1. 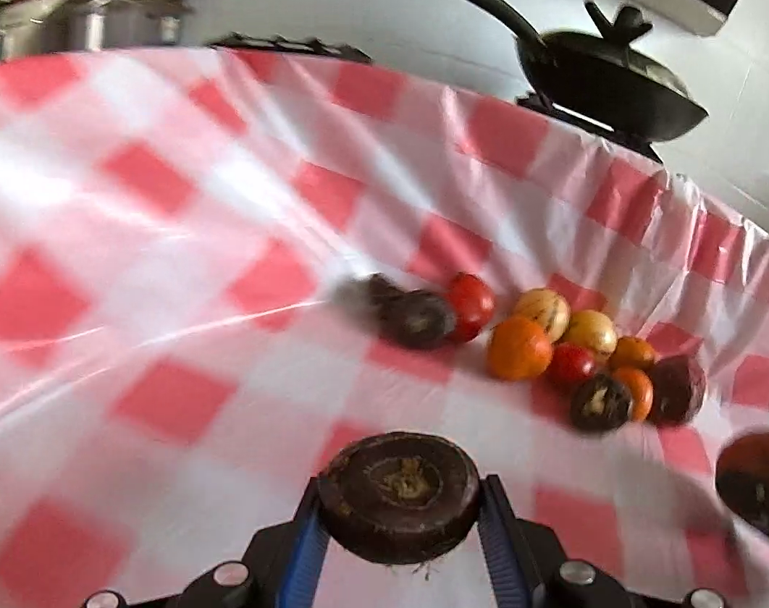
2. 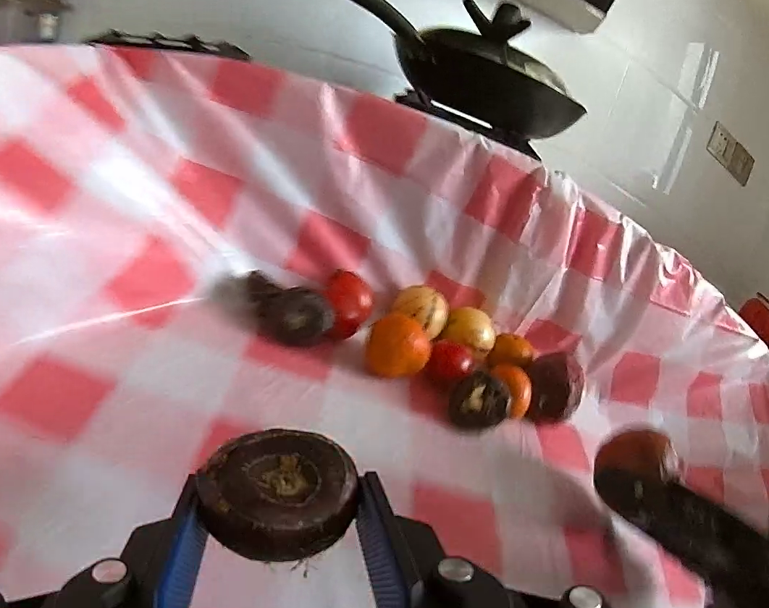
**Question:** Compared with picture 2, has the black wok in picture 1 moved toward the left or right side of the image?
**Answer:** right

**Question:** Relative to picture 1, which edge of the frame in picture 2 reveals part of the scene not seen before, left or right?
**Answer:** right

